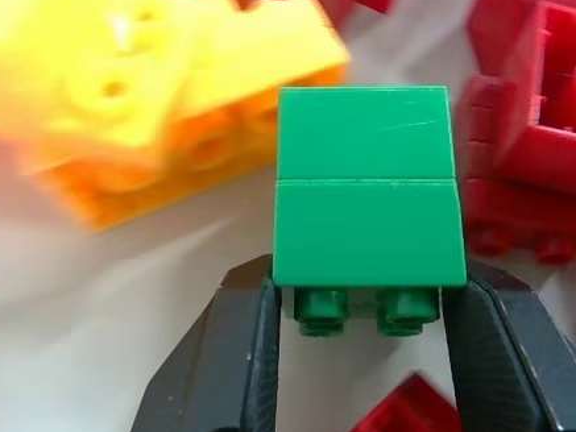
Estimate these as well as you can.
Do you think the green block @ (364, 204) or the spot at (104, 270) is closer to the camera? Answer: The nearer one is the green block @ (364, 204).
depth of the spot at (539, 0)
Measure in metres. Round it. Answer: The camera is 0.11 m from the spot at (539, 0).
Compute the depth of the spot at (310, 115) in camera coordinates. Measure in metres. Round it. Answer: 0.09 m from the camera.
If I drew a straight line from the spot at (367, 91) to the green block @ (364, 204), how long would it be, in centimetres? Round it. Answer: It comes to 2 cm.
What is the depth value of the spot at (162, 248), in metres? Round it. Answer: Looks like 0.12 m.
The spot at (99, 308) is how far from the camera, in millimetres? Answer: It's roughly 112 mm from the lens.
